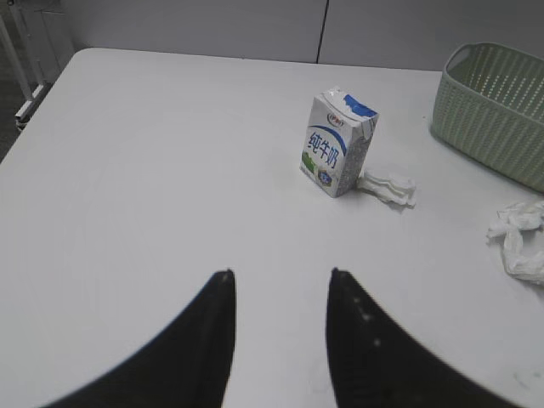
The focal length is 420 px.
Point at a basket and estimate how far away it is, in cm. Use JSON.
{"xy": [488, 114], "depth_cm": 50.0}
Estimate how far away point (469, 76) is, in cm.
60.3
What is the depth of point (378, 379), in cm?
6.9
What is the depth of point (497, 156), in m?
0.527
